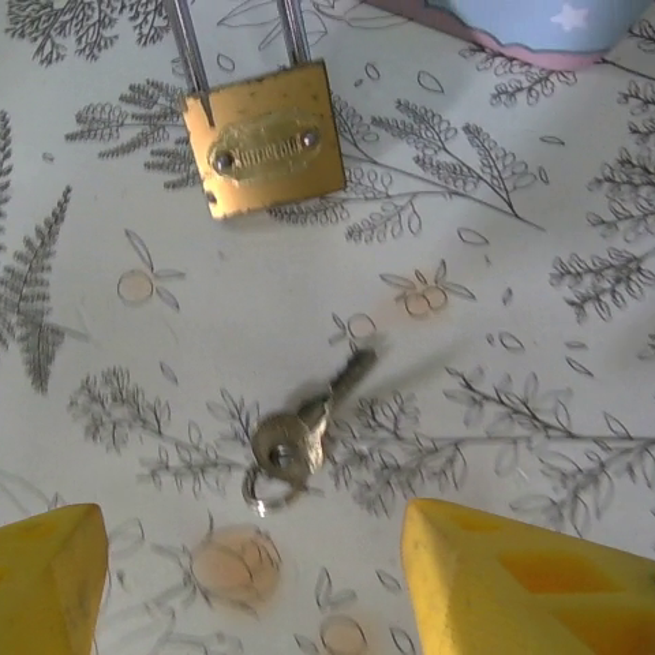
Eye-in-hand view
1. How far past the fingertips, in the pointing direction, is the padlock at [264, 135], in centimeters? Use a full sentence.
The remaining forward travel before the fingers are even with the padlock at [264, 135] is 4.1 cm.
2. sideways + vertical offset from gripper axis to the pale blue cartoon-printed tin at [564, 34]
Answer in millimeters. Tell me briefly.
Go 62 mm to the right and 80 mm up.
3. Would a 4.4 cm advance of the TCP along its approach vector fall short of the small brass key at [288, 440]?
No.
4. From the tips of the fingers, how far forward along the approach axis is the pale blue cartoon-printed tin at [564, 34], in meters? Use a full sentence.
Only counting the approach direction, the pale blue cartoon-printed tin at [564, 34] is forward of the fingertip plane by 0.050 m.
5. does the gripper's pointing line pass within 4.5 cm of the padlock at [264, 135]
No.
